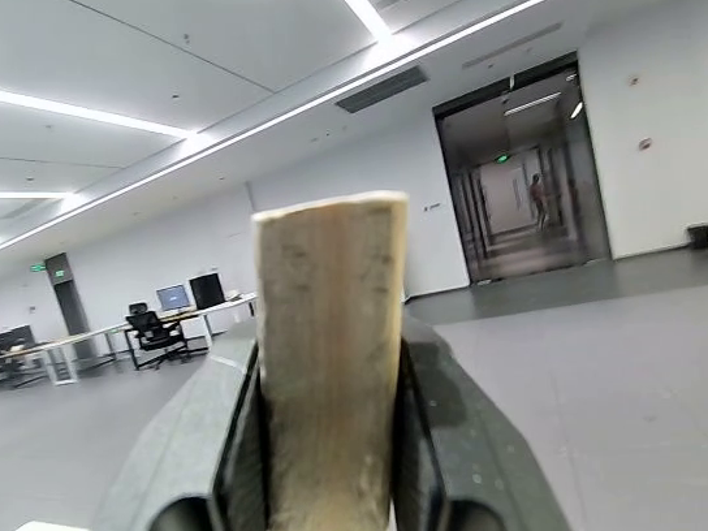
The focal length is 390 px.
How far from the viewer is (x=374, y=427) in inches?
2.62

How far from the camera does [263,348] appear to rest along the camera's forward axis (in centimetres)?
6.4

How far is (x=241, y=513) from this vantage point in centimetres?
5.7

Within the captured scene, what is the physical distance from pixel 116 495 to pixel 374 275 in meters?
0.05

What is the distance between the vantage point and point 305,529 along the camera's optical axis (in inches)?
2.71

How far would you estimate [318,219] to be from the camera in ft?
0.20

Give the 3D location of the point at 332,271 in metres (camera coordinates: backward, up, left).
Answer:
(-0.062, -0.001, 0.003)

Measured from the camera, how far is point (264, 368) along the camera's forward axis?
0.213 feet

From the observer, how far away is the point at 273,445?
0.07 m

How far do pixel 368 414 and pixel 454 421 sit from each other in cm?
1.5

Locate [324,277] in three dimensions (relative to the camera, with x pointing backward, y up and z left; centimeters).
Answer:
(-6.2, -0.2, 0.5)

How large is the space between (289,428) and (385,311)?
0.03 m

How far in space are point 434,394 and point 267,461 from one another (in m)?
0.03

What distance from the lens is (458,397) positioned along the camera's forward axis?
63 mm

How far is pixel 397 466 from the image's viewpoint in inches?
2.70

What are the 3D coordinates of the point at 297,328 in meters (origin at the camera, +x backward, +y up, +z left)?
(-0.063, -0.010, 0.009)

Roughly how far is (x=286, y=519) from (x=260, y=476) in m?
0.01
